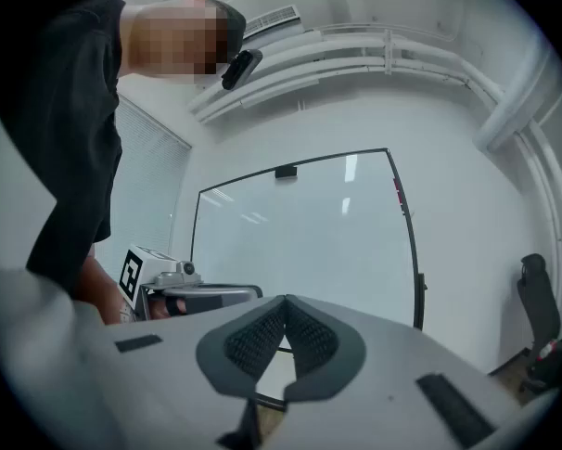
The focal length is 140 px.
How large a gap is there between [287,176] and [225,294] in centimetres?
63.2

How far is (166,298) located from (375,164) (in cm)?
79.6

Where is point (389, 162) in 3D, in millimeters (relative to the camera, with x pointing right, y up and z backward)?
(505, 291, -520)

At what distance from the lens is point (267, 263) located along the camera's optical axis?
62.9 cm

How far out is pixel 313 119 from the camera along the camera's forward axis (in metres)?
1.15

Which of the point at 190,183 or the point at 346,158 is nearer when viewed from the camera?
the point at 346,158

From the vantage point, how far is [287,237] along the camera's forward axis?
62.5 centimetres

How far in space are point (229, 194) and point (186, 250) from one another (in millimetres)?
723

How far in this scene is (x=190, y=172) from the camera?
1259 millimetres

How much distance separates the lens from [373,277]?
1.496ft

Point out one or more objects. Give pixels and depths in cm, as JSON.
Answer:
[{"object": "whiteboard", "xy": [301, 232], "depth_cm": 60.3}]

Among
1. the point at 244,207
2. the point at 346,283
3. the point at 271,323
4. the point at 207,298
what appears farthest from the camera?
the point at 244,207

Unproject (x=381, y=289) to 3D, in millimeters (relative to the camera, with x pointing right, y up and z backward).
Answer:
(382, -243, -434)

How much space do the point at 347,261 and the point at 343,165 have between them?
0.44m

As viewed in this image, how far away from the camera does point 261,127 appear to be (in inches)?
54.15

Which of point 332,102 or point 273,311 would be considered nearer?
point 273,311

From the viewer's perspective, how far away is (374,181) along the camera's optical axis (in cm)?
53.3

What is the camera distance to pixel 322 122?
110.8 cm
